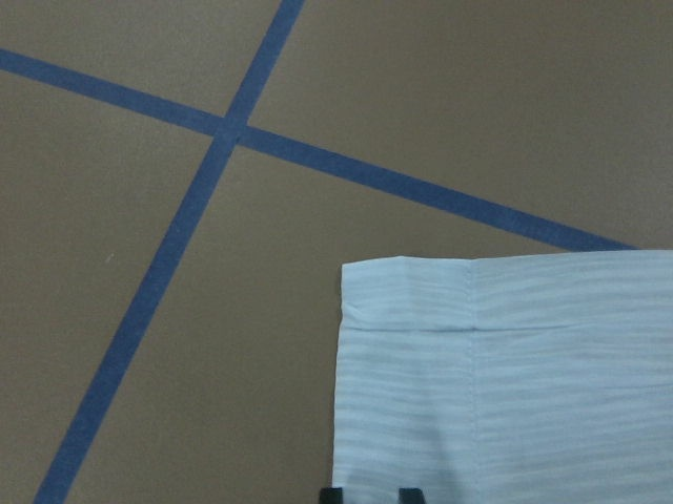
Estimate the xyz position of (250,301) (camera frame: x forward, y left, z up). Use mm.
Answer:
(181, 32, -17)

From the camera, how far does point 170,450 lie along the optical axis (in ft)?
0.544

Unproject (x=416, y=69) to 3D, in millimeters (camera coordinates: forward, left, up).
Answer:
(212, -35, 80)

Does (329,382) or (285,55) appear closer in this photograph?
(329,382)

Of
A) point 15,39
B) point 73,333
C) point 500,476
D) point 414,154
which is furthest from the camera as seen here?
point 15,39

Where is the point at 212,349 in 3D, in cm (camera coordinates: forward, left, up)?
(17.6, 4.5, -3.4)

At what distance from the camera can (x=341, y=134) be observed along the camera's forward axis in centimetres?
20.2

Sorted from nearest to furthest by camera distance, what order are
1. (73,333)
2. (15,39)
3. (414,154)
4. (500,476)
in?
(500,476) → (73,333) → (414,154) → (15,39)

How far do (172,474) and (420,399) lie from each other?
8.7cm

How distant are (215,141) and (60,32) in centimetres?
9.5

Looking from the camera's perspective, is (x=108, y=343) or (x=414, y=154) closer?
(x=108, y=343)

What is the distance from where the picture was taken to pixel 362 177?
7.72 inches

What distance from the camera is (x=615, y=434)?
0.162m

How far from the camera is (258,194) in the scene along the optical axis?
19.5 centimetres

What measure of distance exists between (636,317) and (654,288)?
0.55 inches

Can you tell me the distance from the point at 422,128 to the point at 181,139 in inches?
3.94

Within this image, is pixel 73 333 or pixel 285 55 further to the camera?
pixel 285 55

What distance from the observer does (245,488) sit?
0.162 meters

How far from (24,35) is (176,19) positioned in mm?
70

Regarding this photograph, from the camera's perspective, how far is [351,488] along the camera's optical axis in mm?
159

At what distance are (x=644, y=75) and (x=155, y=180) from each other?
21.1cm

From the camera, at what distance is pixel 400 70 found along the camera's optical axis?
0.212m

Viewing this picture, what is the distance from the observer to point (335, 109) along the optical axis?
0.206m
